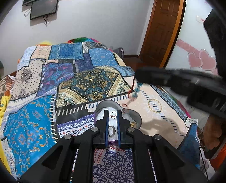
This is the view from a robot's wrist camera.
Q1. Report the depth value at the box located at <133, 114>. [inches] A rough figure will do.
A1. 7 inches.

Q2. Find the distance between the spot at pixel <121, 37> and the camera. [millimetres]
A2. 1541 millimetres.

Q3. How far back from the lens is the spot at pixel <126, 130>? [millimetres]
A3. 76 millimetres.

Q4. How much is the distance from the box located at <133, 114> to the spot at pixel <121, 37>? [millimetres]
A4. 1782 millimetres.

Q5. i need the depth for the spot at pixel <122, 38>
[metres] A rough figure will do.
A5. 1.58 metres.

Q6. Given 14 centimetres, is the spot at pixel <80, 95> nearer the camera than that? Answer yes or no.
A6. No.

